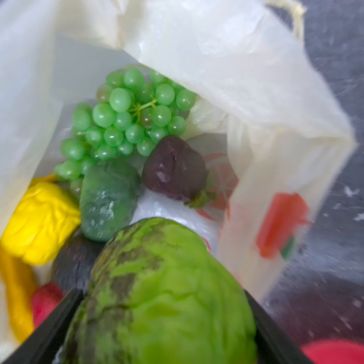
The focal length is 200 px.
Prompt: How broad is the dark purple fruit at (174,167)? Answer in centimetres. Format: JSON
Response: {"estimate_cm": 5.3}

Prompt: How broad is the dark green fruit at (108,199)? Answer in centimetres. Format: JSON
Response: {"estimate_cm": 5.1}

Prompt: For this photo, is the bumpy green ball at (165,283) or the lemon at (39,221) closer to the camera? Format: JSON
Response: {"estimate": "bumpy green ball"}

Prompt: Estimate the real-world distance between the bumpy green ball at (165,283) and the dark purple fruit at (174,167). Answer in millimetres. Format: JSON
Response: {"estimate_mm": 116}

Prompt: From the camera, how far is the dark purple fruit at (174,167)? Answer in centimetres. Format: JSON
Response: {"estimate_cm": 16.9}

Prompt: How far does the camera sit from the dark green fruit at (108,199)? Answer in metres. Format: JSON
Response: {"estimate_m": 0.176}

